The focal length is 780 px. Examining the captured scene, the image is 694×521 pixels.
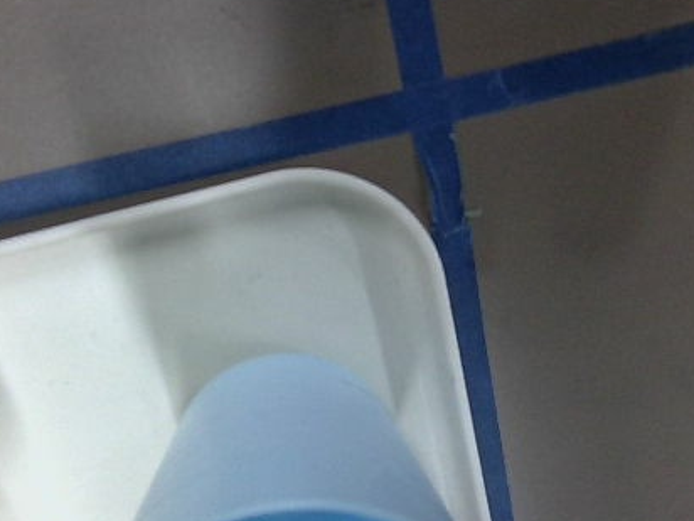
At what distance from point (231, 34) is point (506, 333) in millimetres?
104

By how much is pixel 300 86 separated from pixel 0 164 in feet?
0.244

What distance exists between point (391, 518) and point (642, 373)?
10.7 centimetres

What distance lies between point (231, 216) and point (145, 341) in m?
0.041

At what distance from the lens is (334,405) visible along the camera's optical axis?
0.603 feet

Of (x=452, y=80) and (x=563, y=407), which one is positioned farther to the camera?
(x=563, y=407)

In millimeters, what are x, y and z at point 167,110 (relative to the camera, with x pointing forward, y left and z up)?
(186, 43, 35)

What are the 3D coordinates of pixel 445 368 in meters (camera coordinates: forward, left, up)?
(0.208, -0.026, -0.029)

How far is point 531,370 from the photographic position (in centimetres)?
21.7

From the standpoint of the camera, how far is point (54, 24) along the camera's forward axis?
0.582 ft

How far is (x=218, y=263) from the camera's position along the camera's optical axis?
0.196m

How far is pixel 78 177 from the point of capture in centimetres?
18.9

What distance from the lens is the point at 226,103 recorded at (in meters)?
0.186

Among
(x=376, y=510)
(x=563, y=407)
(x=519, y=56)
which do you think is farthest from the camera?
(x=563, y=407)

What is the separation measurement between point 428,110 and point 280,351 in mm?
72

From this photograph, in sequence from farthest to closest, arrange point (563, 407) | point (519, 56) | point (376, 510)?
point (563, 407) > point (519, 56) > point (376, 510)

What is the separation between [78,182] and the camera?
18.9cm

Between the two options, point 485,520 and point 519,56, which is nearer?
point 519,56

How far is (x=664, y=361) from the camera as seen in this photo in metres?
0.219

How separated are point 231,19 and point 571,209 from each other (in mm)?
96

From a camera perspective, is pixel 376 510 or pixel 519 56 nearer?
pixel 376 510

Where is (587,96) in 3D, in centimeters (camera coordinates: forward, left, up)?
(19.3, -5.8, 3.9)

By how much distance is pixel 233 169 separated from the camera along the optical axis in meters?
0.192
